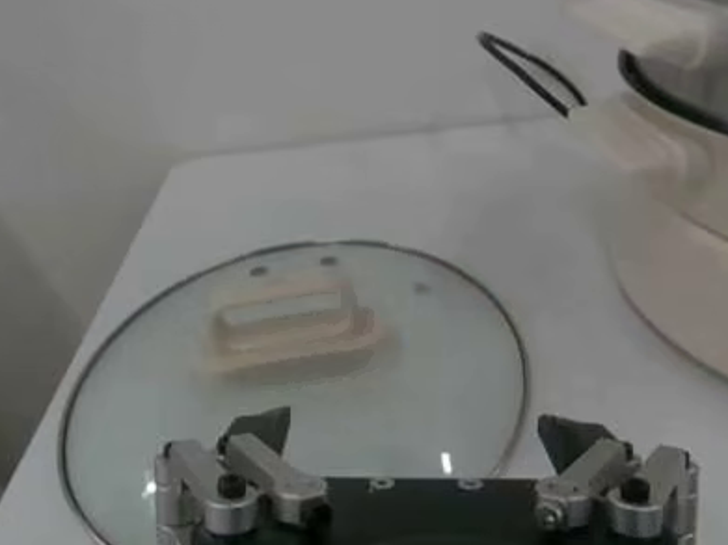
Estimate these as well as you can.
Along the viewing direction, how far away is the surface at [246, 291], in mm? Answer: approximately 374 mm
What is the depth value of the surface at [591, 84], in mm? Answer: approximately 635 mm
I'm trying to figure out how much farther back the surface at [563, 298] is than the surface at [537, 400]. Any idea, in mm? Answer: approximately 66 mm
How far off is the surface at [218, 330] from whoever took this picture, in mm? Answer: approximately 365 mm
Distance from the surface at [218, 330] to the surface at [563, 298], in mm? Answer: approximately 232 mm
how far is it the surface at [537, 400] to the surface at [246, 291]
Answer in mm. Answer: approximately 185 mm
Depth to the surface at [660, 380], please. Answer in mm. Answer: approximately 356 mm
If you stretched a string from the surface at [591, 84] straight to the surface at [527, 144], how long would it be, in mm? Answer: approximately 107 mm
